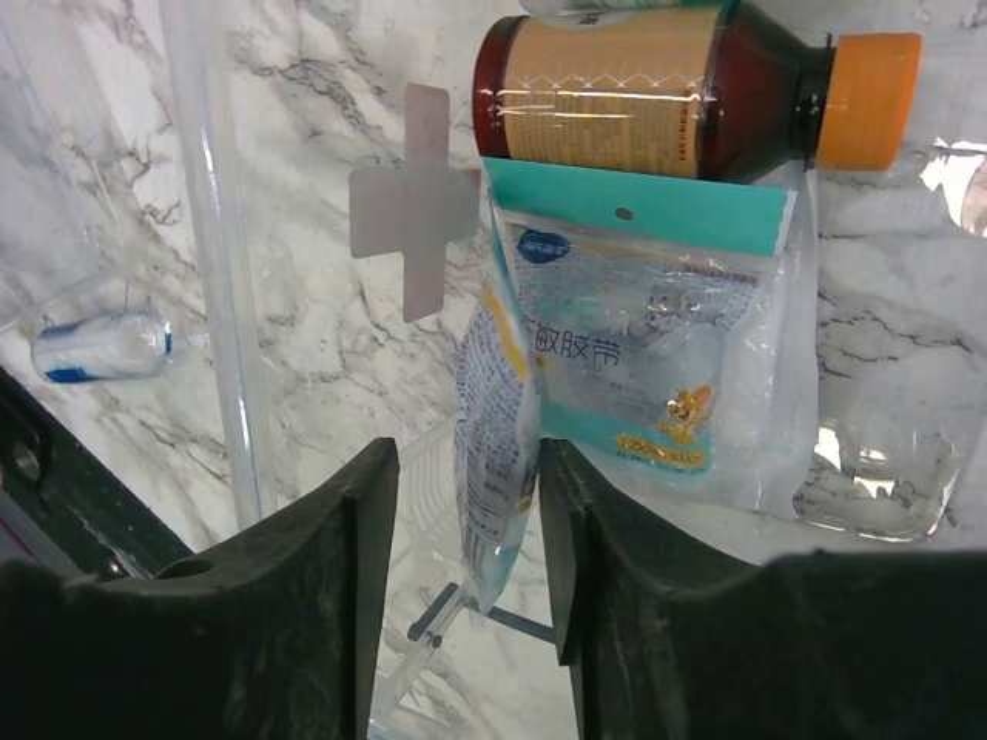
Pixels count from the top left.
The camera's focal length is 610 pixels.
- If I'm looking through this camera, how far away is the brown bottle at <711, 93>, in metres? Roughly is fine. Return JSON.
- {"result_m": 0.13}
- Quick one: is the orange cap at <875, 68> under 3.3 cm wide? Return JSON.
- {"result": true}
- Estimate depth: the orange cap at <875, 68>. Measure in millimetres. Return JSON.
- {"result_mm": 125}
